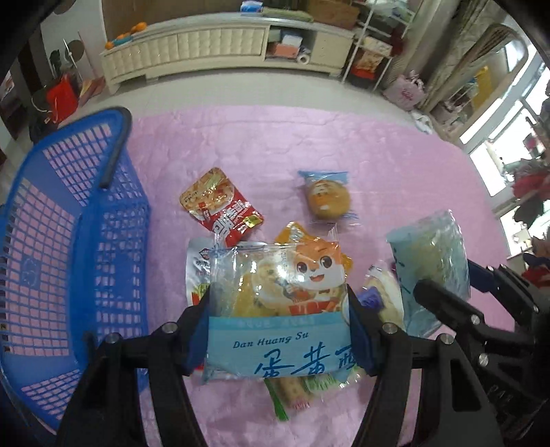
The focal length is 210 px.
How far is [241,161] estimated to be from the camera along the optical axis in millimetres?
271

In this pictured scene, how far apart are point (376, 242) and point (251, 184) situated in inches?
7.08

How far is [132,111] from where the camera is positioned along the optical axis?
84.3cm

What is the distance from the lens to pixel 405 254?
0.12 m

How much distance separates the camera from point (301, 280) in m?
0.09

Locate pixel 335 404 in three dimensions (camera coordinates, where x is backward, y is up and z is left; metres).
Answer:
(-0.170, -0.195, -0.064)

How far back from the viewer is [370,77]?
1.15 metres

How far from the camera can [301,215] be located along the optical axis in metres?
0.25

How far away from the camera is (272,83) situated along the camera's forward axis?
1066mm

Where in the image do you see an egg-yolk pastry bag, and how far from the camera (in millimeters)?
(278,309), 87 millimeters

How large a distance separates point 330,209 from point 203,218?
147 mm

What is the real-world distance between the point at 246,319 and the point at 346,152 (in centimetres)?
30.6

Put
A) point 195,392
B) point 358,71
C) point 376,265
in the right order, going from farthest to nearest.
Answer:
point 358,71, point 376,265, point 195,392

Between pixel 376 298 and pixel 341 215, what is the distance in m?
0.11

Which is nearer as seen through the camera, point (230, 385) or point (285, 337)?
point (285, 337)

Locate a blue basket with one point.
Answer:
[79,248]

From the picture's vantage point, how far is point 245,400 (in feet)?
0.53

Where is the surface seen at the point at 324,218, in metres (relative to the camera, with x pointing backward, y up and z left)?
(-0.252, 0.015, -0.056)
